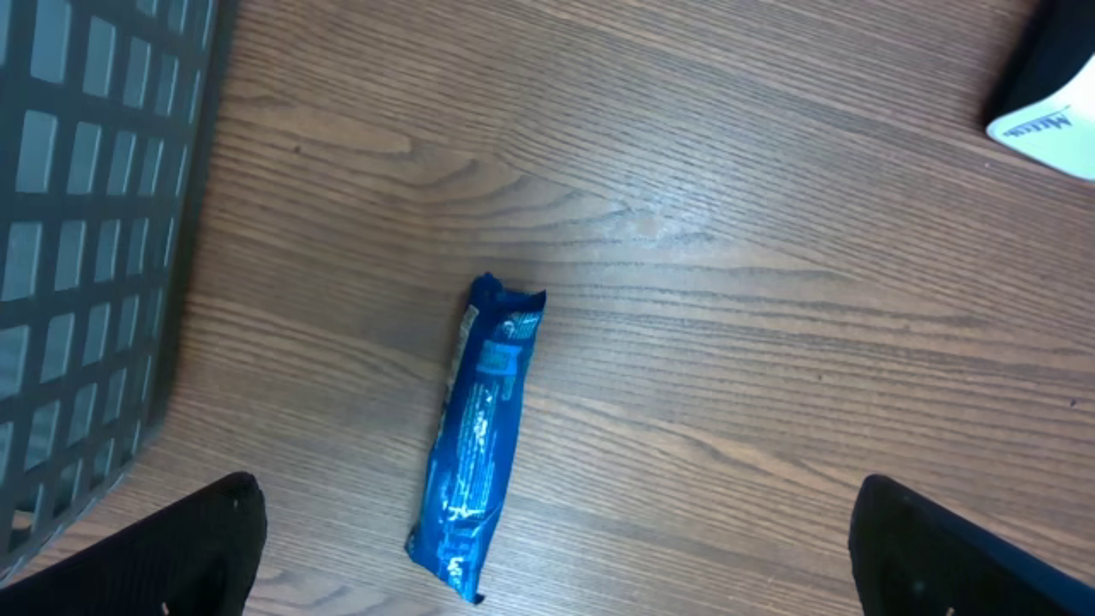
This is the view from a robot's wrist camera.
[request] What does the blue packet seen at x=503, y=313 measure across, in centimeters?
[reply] ~4.4 centimeters
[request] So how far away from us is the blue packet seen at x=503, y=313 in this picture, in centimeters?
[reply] ~29.7 centimeters
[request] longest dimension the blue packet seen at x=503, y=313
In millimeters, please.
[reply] ~171 millimeters
